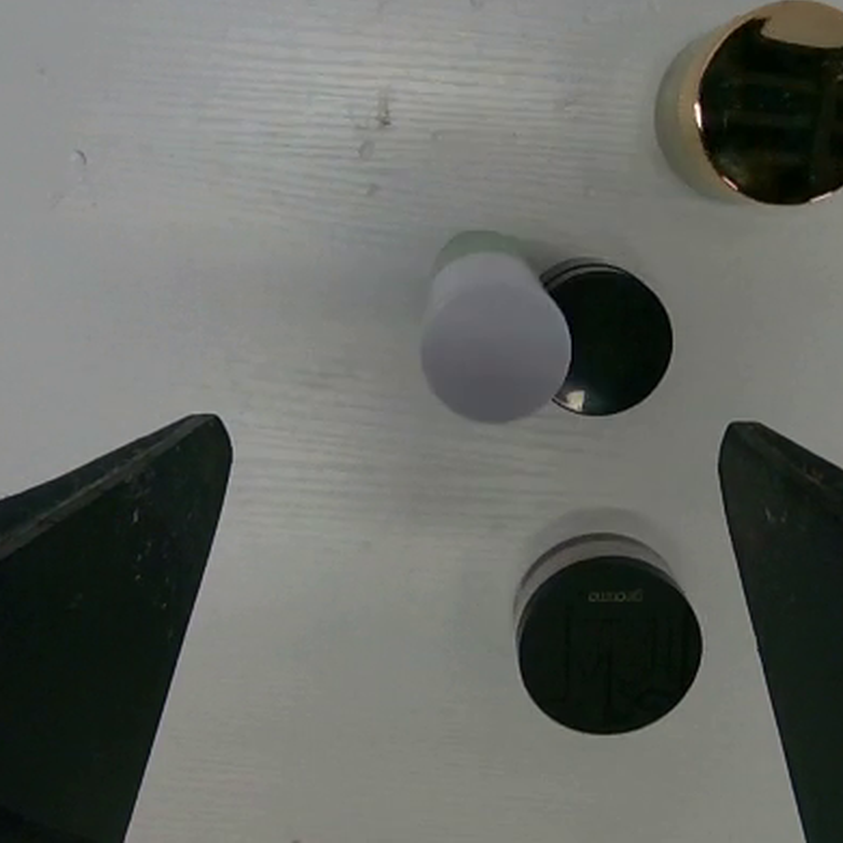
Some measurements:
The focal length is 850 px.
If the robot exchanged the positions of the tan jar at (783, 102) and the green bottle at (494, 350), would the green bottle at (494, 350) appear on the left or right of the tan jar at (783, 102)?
right
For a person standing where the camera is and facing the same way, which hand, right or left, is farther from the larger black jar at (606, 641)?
left
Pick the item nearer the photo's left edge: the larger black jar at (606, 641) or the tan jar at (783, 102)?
the larger black jar
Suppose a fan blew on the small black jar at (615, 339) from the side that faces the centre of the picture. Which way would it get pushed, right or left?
right
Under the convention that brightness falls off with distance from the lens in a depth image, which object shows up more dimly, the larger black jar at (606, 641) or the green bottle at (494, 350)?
the larger black jar
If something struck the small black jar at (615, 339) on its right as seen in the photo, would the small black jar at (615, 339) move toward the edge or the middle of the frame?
the middle
